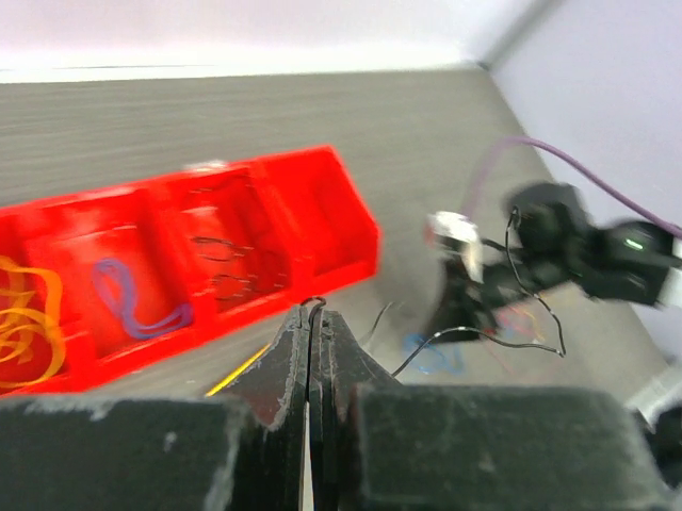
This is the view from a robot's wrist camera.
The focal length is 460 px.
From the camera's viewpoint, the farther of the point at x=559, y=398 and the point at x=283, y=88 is the point at x=283, y=88.
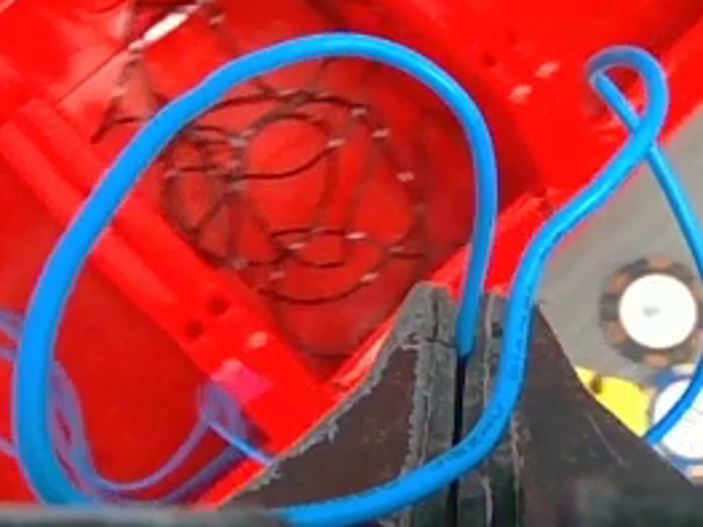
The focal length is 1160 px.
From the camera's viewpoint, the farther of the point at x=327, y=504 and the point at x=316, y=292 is the point at x=316, y=292.
